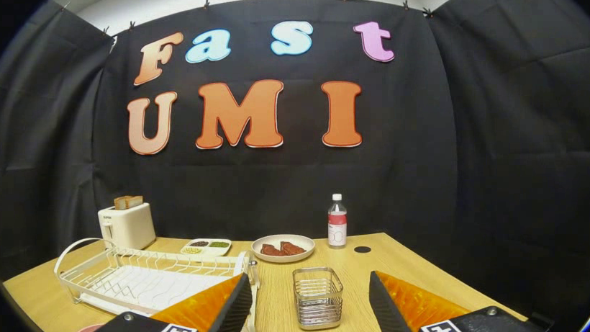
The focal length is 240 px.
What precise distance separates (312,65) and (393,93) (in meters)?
0.37

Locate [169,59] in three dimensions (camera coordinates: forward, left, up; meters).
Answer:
(0.911, 0.608, 0.594)

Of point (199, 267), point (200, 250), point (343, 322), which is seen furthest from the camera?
point (200, 250)

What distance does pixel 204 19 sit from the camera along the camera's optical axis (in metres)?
0.93

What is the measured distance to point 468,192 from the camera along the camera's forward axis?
2.610 ft

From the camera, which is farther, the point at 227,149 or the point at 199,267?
the point at 227,149

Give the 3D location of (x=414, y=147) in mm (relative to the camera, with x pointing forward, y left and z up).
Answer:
(874, -486, 90)

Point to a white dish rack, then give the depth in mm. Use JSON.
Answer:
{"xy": [151, 274], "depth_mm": 438}

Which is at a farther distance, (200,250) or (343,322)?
(200,250)

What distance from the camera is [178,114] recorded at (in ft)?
2.93

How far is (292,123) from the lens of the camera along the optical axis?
2.920ft

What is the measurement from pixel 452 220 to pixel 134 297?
1.15 meters

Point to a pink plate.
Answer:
(88, 331)

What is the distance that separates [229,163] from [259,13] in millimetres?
858

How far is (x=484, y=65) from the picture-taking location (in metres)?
0.68

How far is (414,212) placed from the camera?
866 millimetres

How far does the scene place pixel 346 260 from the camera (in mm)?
610

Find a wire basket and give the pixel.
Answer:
(317, 297)

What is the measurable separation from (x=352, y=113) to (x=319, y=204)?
429mm

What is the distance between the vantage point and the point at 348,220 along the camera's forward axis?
0.88 metres
